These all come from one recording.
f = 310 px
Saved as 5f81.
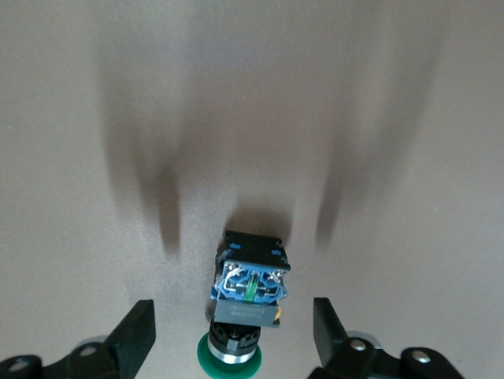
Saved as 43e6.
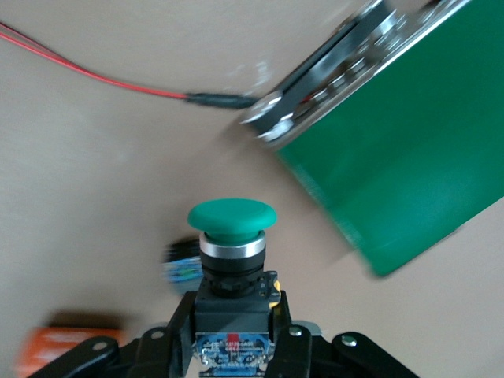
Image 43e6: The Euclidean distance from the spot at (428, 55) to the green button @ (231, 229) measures 16 centimeters.
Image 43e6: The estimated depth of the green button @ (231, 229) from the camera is 13 centimeters.
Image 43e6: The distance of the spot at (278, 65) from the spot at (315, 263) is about 20 centimeters.
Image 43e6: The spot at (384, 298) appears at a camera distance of 37 centimeters.
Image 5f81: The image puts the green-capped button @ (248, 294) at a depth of 15 centimeters.
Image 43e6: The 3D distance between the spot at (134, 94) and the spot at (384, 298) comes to 35 centimeters.
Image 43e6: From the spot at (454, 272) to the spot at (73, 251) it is 42 centimeters.
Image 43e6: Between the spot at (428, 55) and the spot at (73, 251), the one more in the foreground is the spot at (428, 55).
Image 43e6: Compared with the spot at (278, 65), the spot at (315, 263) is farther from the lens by 9 centimeters.
